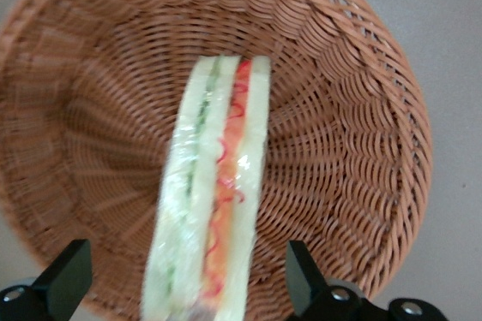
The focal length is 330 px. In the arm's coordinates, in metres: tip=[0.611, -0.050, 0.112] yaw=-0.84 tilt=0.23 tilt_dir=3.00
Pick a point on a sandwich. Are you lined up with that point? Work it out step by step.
Sandwich: pixel (213, 186)
Spot straight below the gripper: (191, 245)
Gap right in the picture ≈ 0.010 m
Gap up in the picture ≈ 0.028 m
Picture right, in the arm's axes = (cos(yaw), sin(yaw)) = (cos(-0.84), sin(-0.84)) = (0.667, -0.745)
Picture up, in the arm's axes = (-sin(yaw), cos(yaw)) = (0.745, 0.667)
Move = gap right × picture right + gap up × picture up = 0.010 × (0.667, -0.745) + 0.028 × (0.745, 0.667) = (0.028, 0.011) m
Target = tip + move = (0.611, -0.050) + (0.028, 0.011) = (0.639, -0.039) m
Length of the move = √(0.028² + 0.011²) = 0.030 m
Lined up (within 0.02 m)? 0.030 ≥ 0.02, so no
